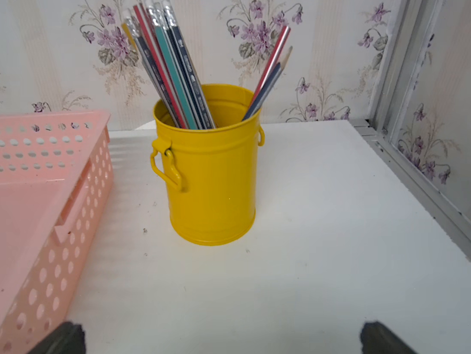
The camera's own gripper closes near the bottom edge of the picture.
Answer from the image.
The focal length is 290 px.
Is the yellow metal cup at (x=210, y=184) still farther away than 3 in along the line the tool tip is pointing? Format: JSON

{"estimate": true}

